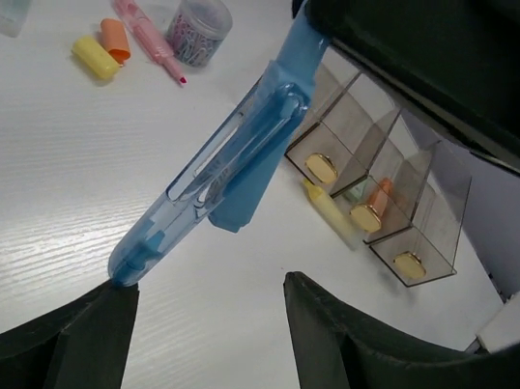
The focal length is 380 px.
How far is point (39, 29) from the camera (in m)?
0.344
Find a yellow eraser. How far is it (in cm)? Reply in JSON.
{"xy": [85, 47], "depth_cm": 34.5}
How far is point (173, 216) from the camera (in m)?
0.108
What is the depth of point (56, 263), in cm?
27.8
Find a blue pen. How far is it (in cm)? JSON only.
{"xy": [220, 185], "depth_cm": 10.3}
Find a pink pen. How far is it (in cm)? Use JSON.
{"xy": [132, 16], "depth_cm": 39.8}
